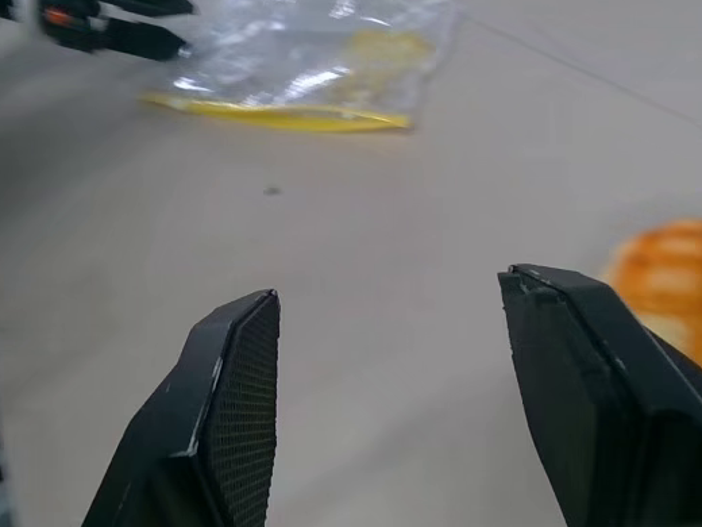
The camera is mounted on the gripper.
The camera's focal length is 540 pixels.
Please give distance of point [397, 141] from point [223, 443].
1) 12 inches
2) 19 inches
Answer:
1) 12 inches
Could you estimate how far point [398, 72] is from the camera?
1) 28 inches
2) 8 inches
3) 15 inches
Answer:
3) 15 inches
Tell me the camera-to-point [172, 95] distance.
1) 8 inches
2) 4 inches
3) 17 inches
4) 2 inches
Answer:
3) 17 inches
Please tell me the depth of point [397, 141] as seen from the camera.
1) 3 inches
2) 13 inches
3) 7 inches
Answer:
2) 13 inches
